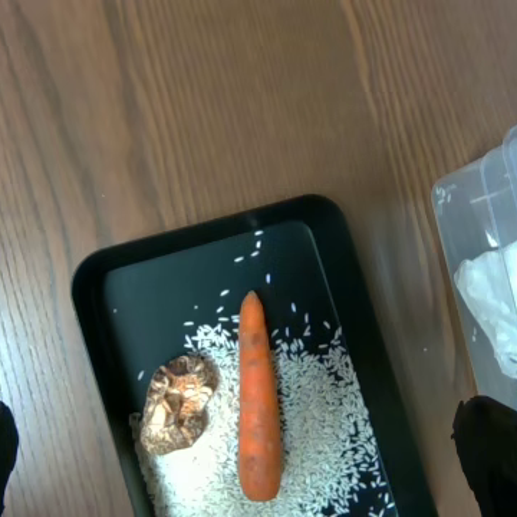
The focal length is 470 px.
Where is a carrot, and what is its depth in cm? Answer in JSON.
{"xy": [260, 432], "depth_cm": 30.5}
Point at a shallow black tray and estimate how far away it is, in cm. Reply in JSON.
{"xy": [162, 275], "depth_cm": 32.6}
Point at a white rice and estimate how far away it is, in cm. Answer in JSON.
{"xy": [328, 437], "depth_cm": 33.9}
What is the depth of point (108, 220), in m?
0.32
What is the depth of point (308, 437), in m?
0.34
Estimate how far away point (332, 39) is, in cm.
38.2
